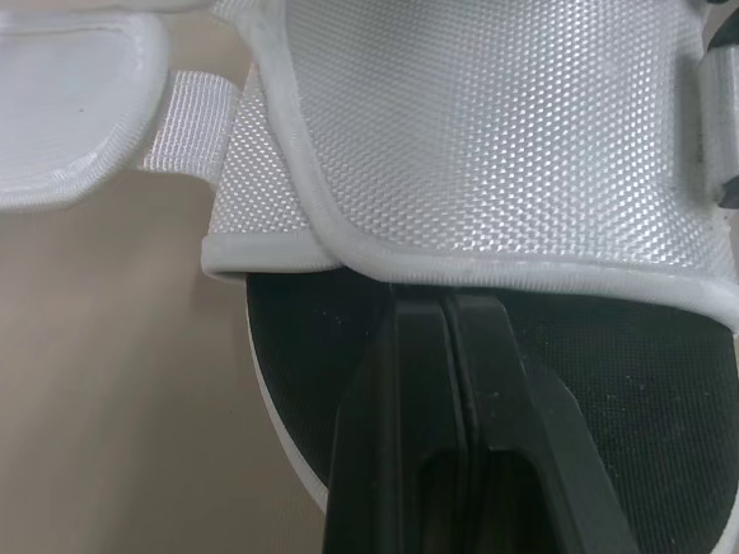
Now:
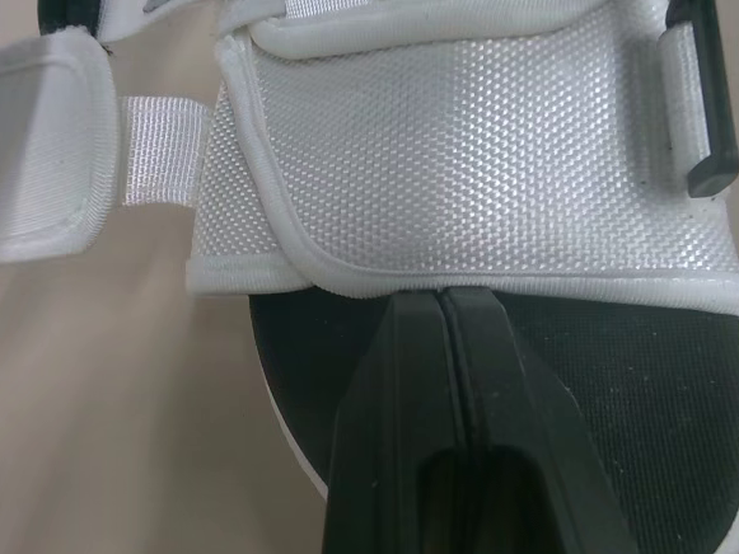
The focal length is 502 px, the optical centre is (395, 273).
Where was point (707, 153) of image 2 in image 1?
out of view
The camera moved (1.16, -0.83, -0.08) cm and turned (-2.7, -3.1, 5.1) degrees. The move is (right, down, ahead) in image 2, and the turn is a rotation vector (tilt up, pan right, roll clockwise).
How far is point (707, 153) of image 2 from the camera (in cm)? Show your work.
Match in image 1: out of view, so can't triangulate
Estimated depth ≈ 7.6 cm
